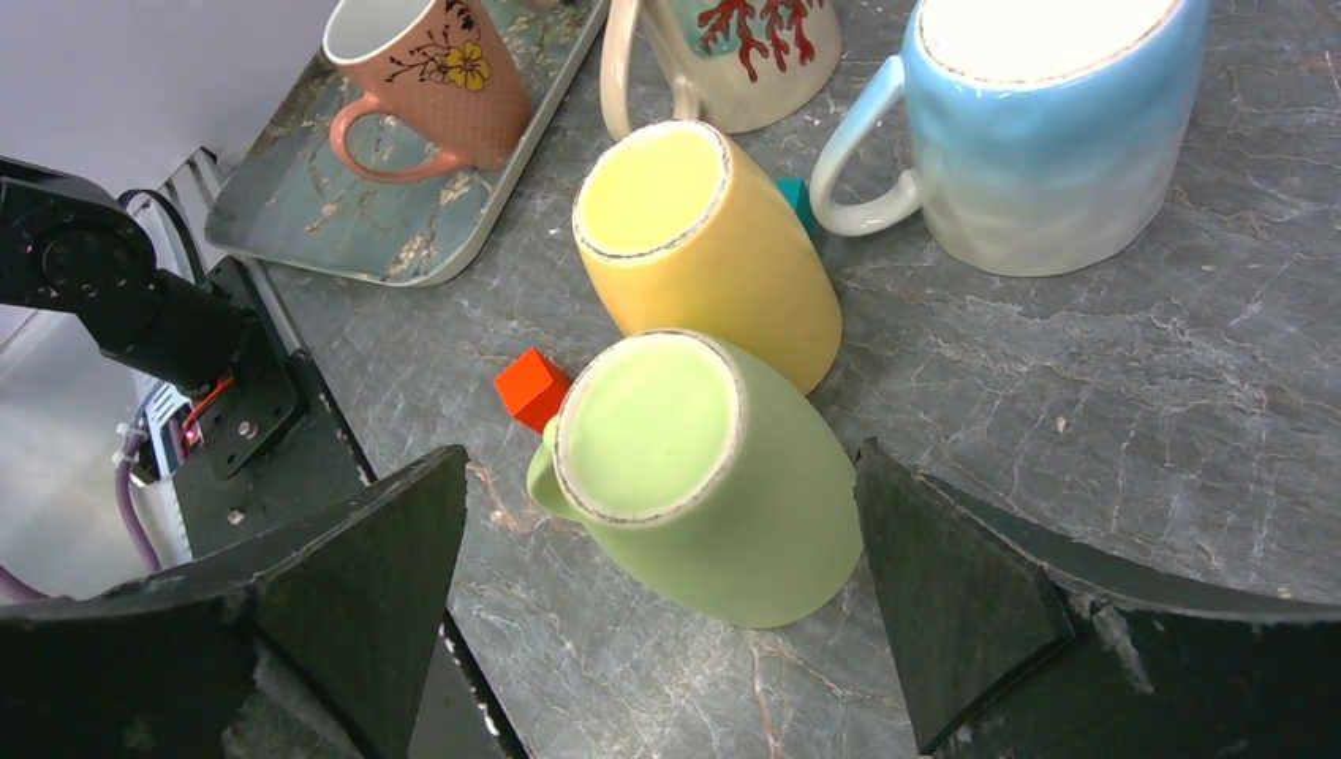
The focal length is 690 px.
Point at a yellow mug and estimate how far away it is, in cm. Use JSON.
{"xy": [701, 260], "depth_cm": 20.7}
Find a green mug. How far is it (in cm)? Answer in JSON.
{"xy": [691, 459], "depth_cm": 17.0}
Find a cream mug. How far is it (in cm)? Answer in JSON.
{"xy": [747, 54], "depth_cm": 31.6}
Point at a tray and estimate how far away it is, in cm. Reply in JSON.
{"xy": [299, 214], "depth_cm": 50.4}
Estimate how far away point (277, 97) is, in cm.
66.3
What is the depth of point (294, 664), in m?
0.08
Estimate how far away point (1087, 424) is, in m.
0.23
